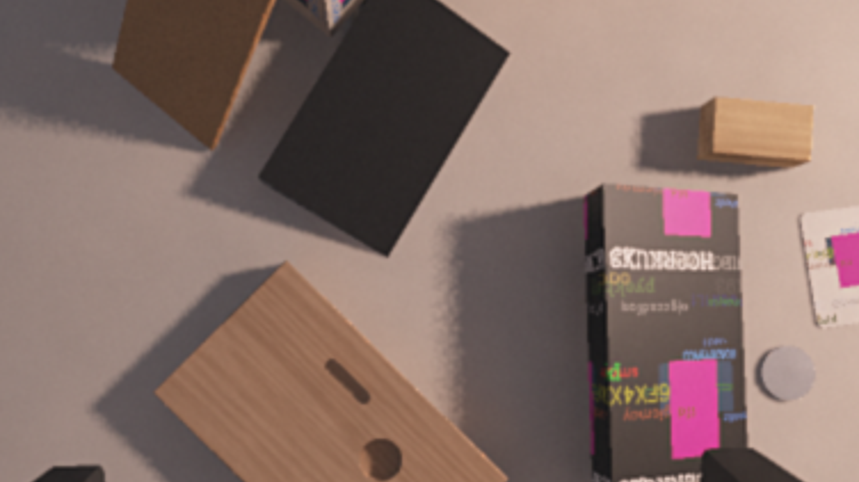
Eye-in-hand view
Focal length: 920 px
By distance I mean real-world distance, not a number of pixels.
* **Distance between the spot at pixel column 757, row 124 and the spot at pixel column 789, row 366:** 11.2 cm
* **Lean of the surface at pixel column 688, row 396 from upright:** 63°
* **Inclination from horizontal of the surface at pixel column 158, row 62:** 55°
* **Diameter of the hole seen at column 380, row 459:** 1.9 cm
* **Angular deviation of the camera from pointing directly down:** 7°
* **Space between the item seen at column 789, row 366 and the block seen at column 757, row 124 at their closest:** 8.3 cm
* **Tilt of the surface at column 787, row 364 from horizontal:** 0°
